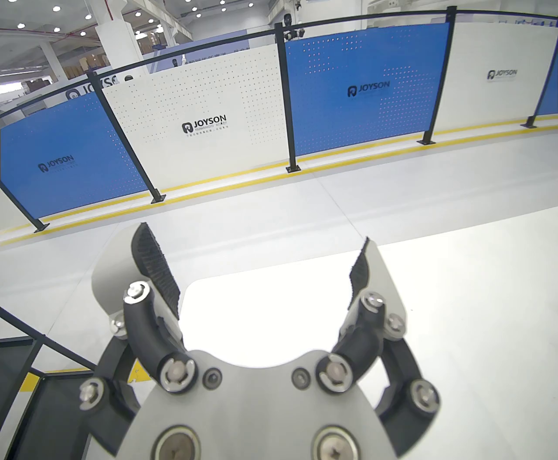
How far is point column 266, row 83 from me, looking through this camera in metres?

approximately 1.68 metres

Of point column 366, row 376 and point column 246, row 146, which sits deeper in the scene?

point column 246, row 146

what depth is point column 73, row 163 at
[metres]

approximately 1.83 metres

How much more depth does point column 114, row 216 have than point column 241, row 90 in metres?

approximately 0.37 metres

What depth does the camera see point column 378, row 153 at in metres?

approximately 2.04 metres

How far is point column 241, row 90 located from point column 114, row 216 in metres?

approximately 1.71 metres

